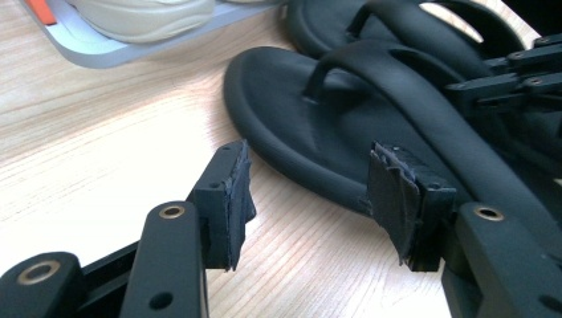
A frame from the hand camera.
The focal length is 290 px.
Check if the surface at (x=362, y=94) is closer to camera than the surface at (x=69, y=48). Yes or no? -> No.
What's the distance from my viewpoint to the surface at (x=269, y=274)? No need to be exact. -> 16 cm.
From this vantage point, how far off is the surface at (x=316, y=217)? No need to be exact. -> 18 cm.
